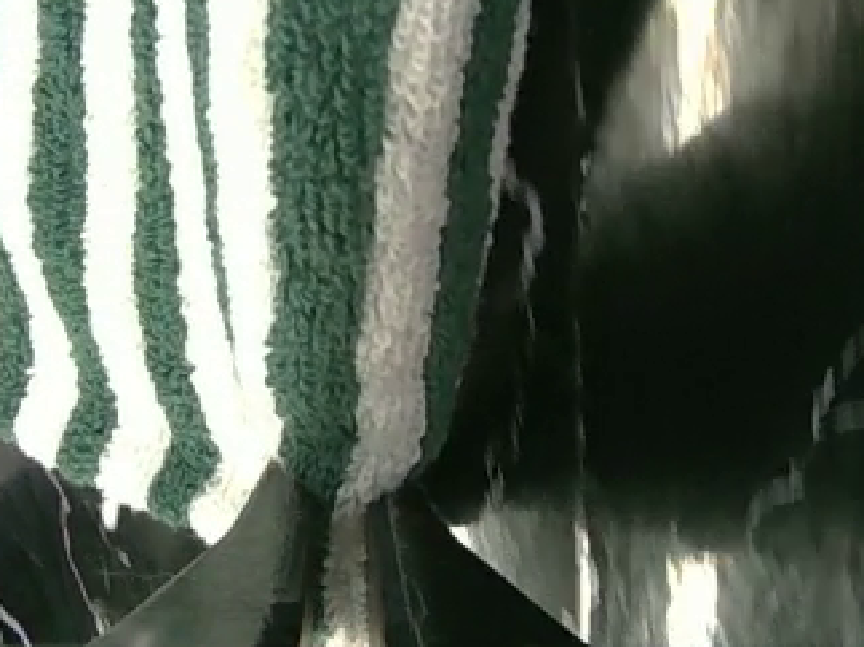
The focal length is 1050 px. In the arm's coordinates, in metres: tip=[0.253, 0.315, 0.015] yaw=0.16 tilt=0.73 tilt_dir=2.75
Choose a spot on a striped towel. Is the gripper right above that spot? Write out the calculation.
Striped towel: at (62, 33)
Spot straight below the gripper: (368, 457)
Gap right in the picture ≈ -0.039 m
Gap up in the picture ≈ 0.059 m
Picture right, in the arm's axes = (cos(yaw), sin(yaw)) = (cos(0.16), sin(0.16)) = (0.987, 0.159)
Picture up, in the arm's axes = (-sin(yaw), cos(yaw)) = (-0.159, 0.987)
Move = gap right × picture right + gap up × picture up = -0.039 × (0.987, 0.159) + 0.059 × (-0.159, 0.987) = (-0.048, 0.052) m
New position = tip + move = (0.253, 0.315) + (-0.048, 0.052) = (0.205, 0.367) m
Distance to move = √((-0.048)² + 0.052²) = 0.071 m
Lined up (within 0.02 m)? 0.071 ≥ 0.02, so no
